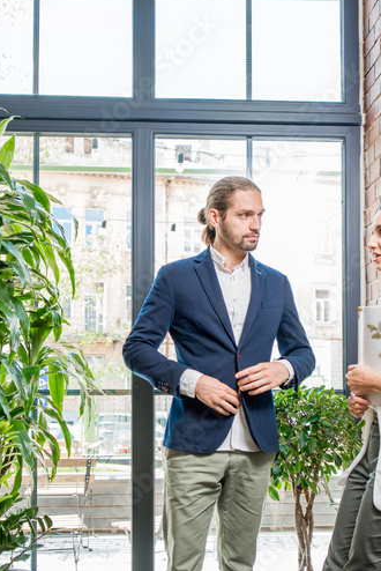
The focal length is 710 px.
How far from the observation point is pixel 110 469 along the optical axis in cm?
282

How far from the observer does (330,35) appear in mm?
3031

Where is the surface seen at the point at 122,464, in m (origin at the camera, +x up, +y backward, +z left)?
(-0.72, -2.82, 0.27)

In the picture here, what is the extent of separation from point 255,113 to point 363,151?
48cm

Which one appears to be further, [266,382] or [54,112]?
[54,112]

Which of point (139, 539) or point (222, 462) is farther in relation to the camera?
point (139, 539)

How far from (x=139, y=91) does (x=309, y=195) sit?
82 centimetres

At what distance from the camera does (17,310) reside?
6.65 ft

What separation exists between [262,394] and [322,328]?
0.67 meters

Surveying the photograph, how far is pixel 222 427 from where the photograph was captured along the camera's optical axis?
2.28m

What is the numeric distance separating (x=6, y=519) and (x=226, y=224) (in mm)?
1147

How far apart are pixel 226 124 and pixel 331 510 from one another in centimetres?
163

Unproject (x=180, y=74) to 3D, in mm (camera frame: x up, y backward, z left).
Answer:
(863, -2955, 38)

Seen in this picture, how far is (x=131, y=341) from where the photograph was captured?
90.5 inches

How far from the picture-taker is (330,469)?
2.44 m

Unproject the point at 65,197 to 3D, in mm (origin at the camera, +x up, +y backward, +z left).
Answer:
(357, -2921, 509)

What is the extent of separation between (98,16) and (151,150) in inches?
23.4

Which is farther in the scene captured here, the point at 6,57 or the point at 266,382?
the point at 6,57

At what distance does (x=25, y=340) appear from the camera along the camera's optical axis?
224cm

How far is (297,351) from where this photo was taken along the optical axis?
2463 mm

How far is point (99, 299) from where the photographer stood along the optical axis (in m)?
2.89
